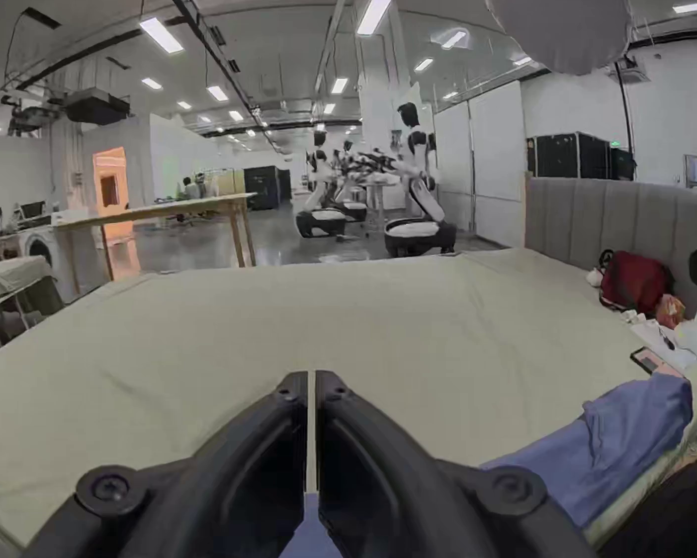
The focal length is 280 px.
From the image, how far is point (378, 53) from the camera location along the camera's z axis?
16.130 feet

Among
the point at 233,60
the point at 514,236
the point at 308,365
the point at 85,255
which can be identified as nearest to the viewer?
the point at 308,365

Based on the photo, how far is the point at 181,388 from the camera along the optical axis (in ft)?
1.40

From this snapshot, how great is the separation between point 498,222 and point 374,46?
16.287ft

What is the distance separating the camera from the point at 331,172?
12.289ft

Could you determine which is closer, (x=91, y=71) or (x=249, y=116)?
(x=91, y=71)

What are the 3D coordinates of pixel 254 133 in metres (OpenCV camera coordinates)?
(-2.736, -4.357, 7.365)

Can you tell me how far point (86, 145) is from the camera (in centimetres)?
462.6

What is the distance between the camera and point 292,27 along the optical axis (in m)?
5.12

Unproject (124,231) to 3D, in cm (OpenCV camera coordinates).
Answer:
(-572.7, -112.3, 561.4)

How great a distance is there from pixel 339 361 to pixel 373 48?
680.6 centimetres

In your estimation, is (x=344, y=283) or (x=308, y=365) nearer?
(x=308, y=365)

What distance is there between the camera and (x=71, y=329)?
0.56 metres

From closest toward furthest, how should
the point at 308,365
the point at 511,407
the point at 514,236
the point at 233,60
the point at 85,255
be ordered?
the point at 511,407, the point at 308,365, the point at 85,255, the point at 514,236, the point at 233,60

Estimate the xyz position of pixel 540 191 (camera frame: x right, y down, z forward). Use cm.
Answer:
(91.8, -37.8, 110.1)

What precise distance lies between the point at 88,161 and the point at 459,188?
8.62 metres

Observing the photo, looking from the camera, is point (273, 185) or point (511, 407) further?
point (273, 185)

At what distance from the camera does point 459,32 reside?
17.707 feet

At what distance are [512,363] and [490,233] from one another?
3.07 metres

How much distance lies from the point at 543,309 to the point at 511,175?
2523 mm

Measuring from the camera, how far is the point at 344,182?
16.620 feet

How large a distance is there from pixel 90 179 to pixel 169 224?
2772mm

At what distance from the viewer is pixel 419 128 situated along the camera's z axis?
2432 millimetres
